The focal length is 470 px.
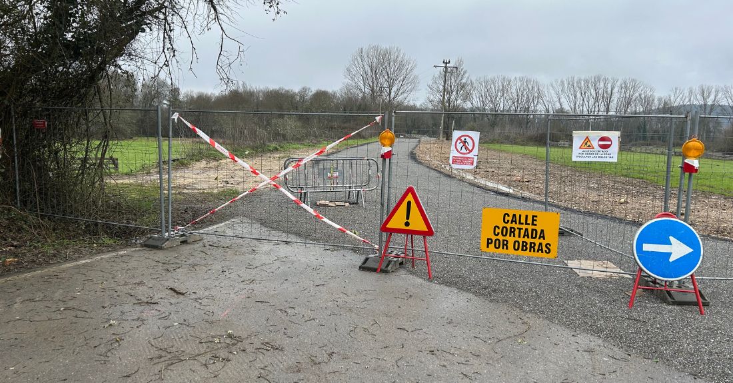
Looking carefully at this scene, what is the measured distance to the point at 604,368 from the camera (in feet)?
11.5

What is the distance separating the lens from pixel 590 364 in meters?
3.57

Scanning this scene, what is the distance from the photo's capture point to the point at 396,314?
4492 millimetres

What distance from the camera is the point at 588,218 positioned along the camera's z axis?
9695 millimetres

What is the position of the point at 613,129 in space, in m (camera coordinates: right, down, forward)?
(3.27, -0.82, 6.25)

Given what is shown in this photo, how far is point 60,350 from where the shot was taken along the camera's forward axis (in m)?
3.61

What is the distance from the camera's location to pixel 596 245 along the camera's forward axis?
24.3 ft

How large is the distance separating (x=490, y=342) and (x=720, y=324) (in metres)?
2.26

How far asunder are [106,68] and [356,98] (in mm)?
47791

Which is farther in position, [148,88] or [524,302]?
[148,88]

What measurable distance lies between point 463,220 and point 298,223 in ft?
10.7

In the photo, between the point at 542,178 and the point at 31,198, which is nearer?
the point at 31,198

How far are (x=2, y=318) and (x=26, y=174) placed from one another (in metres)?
4.27

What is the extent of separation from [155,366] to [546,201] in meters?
6.13

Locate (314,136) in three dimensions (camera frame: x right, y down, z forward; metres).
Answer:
(-0.86, -0.91, 7.87)

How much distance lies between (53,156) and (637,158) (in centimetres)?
881

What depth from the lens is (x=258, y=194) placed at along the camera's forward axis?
507 inches

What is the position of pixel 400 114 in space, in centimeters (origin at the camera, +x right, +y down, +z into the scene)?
(43, -100, 609)

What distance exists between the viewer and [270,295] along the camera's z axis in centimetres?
491

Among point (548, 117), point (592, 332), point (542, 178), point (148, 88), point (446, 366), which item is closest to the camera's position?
point (446, 366)

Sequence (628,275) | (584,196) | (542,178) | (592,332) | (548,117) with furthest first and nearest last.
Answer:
(542,178) → (584,196) → (548,117) → (628,275) → (592,332)

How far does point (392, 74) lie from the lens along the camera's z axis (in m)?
71.7

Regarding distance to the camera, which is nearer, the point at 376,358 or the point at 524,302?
the point at 376,358
